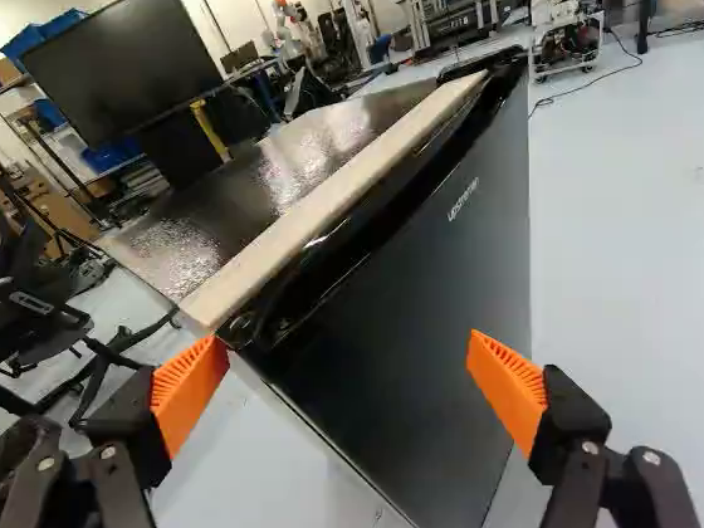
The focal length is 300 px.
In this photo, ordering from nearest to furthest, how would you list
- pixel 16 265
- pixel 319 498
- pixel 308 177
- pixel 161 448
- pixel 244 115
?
1. pixel 161 448
2. pixel 308 177
3. pixel 319 498
4. pixel 16 265
5. pixel 244 115

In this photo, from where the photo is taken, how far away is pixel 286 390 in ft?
0.57

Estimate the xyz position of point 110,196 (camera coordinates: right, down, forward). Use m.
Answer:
(-3.078, -0.853, 3.810)

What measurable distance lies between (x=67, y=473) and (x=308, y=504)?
84.7cm

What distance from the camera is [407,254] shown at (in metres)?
0.24

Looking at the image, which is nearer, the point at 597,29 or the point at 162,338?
the point at 162,338

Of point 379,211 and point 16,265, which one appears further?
point 16,265

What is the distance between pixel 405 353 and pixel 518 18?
714.6cm

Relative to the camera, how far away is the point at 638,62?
227.6cm

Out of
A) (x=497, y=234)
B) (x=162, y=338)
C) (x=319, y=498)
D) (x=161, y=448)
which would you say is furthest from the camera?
(x=162, y=338)

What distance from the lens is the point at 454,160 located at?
0.28 m

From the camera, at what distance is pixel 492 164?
0.33 metres

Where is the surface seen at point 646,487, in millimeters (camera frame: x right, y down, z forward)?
(91, 69, 87)

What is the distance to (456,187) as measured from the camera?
0.28 metres

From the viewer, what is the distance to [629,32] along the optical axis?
8.652 feet

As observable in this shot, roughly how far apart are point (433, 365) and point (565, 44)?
331.1 cm

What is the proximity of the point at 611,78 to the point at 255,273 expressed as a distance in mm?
3183

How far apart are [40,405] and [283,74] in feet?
19.55

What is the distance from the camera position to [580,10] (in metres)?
2.27

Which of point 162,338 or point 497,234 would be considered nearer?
point 497,234

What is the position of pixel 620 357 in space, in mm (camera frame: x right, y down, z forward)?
(716, 250, 779)

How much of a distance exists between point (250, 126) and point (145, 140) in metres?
1.40

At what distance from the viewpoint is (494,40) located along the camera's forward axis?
4.62 m
